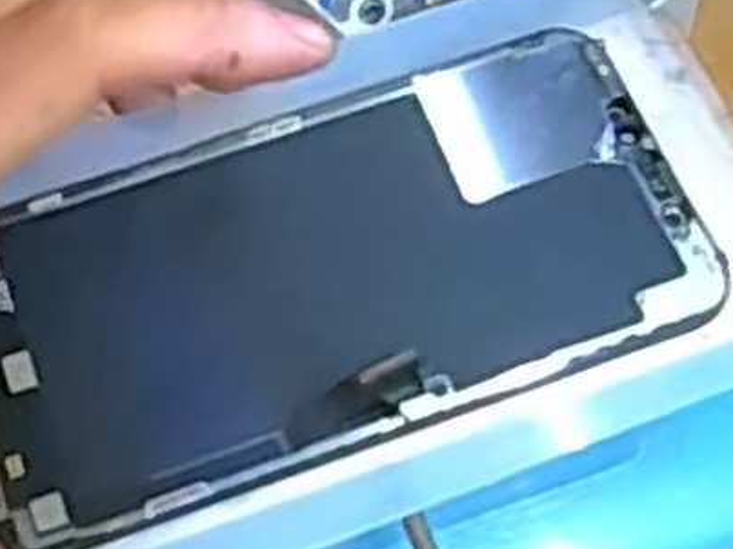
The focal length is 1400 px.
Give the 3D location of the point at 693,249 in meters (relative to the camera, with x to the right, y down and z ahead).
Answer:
(0.066, -0.005, 0.281)

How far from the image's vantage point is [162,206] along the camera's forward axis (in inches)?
11.39

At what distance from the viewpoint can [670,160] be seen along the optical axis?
11.55 inches

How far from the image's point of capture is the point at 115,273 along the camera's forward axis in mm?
282

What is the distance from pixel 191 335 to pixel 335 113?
0.192 ft

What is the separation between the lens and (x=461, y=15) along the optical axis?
1.022 feet

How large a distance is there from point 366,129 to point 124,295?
6.2cm

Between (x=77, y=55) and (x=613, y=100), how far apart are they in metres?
0.12

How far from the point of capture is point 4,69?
0.23 meters

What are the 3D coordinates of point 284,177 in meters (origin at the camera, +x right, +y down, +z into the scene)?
(-0.017, -0.020, 0.293)

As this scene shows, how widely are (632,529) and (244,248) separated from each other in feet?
0.36

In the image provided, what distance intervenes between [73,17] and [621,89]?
123 mm

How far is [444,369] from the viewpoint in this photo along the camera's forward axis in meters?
0.27

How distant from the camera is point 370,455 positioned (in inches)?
10.39

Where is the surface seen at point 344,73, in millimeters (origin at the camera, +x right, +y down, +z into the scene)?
(-5, -43, 303)

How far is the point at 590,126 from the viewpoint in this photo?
0.30 m

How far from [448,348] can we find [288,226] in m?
0.04

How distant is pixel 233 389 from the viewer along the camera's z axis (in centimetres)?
26.8
